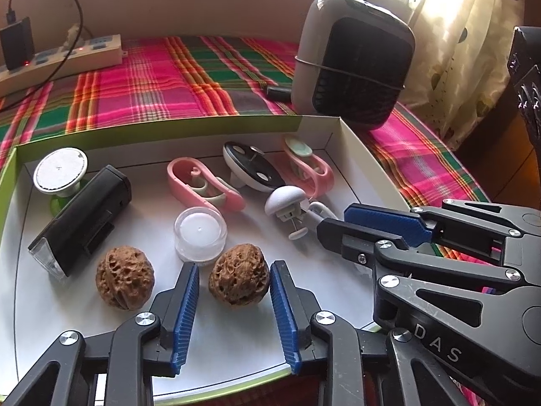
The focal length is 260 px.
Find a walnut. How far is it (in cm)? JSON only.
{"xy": [239, 276], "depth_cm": 10.4}
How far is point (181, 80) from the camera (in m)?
0.262
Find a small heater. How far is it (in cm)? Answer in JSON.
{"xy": [354, 55], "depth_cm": 18.1}
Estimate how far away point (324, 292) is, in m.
0.134
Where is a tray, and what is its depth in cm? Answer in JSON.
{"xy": [22, 308], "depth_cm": 9.6}
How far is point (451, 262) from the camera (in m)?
0.072
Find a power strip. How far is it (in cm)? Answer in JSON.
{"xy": [99, 53], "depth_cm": 25.4}
